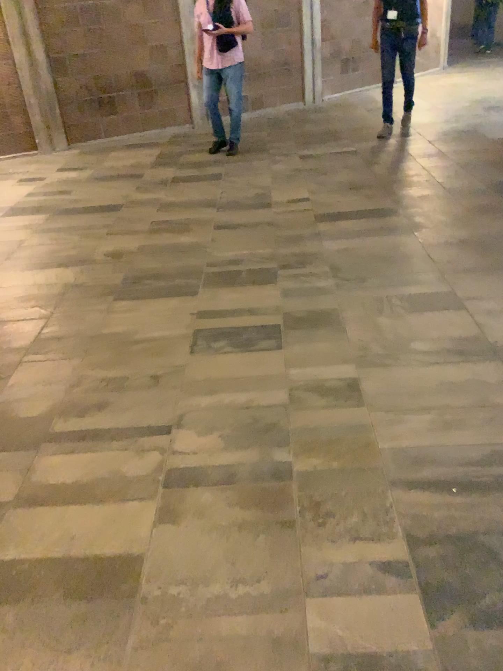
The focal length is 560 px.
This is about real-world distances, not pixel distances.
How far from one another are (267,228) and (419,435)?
2350 millimetres

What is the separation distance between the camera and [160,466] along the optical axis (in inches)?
78.2

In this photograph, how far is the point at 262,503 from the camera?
70.8 inches

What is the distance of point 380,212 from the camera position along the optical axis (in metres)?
4.12

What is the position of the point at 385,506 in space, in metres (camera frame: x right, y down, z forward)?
(0.42, 0.56, 1.75)

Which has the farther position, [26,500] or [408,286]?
[408,286]

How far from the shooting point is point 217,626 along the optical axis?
57.0 inches

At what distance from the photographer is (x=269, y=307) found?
297 centimetres

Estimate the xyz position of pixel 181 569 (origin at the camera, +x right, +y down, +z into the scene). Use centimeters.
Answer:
(-20, 69, 161)

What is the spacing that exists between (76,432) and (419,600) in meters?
1.38

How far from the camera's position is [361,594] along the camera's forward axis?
1.49 m

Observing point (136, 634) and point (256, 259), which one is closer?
point (136, 634)

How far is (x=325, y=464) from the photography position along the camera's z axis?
193 centimetres

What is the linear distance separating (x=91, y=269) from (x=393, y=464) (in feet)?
7.98

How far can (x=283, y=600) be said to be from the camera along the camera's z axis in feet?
4.91

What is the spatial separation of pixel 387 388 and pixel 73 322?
1.70m

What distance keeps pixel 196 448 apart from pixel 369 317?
3.88 feet

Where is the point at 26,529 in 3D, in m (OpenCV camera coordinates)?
(-0.72, 0.64, 1.79)

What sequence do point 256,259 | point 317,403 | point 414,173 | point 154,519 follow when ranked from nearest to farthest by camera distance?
point 154,519, point 317,403, point 256,259, point 414,173

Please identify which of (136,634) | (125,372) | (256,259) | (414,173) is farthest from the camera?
(414,173)

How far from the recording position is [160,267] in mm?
3559

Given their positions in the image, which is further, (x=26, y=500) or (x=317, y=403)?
(x=317, y=403)

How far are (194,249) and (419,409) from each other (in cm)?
212
